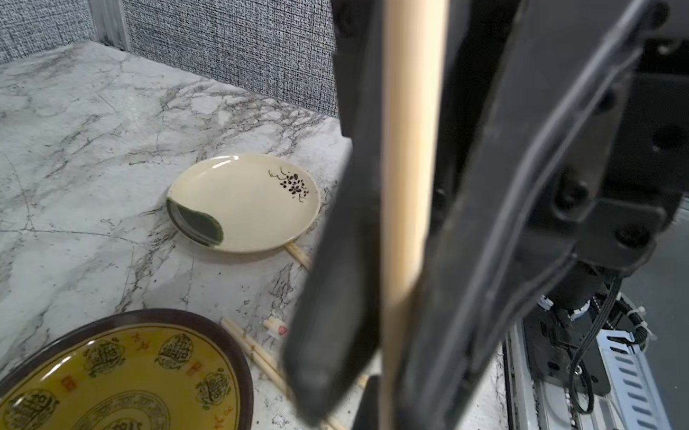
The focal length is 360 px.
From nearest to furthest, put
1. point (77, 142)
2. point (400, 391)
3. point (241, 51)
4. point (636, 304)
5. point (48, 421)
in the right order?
point (400, 391) → point (48, 421) → point (636, 304) → point (77, 142) → point (241, 51)

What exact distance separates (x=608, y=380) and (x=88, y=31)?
864mm

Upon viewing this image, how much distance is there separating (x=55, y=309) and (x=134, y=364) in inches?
3.07

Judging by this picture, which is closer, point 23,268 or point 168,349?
point 168,349

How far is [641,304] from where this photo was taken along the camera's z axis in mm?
375

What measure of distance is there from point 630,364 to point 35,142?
637mm

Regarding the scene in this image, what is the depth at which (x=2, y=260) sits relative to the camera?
308 millimetres

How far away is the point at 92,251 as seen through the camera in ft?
1.065

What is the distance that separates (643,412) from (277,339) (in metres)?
0.314

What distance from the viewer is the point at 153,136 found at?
17.79 inches

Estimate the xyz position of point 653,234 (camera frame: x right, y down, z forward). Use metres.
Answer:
(0.082, 0.005, 0.085)

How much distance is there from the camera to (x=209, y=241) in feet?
1.109

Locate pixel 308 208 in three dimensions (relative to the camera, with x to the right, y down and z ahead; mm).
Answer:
(-36, -8, 395)

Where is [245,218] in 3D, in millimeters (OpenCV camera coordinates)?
(-98, 2, 376)

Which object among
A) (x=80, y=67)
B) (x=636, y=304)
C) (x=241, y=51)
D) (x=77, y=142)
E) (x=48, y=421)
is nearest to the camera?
(x=48, y=421)

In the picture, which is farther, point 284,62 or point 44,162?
point 284,62

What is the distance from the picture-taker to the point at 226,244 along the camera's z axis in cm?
34.1

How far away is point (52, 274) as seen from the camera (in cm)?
30.5

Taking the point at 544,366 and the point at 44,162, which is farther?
the point at 44,162

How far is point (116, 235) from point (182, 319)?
117 mm

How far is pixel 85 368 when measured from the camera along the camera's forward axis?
255mm

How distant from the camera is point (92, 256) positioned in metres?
0.322

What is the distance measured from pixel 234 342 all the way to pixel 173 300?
6.9 centimetres
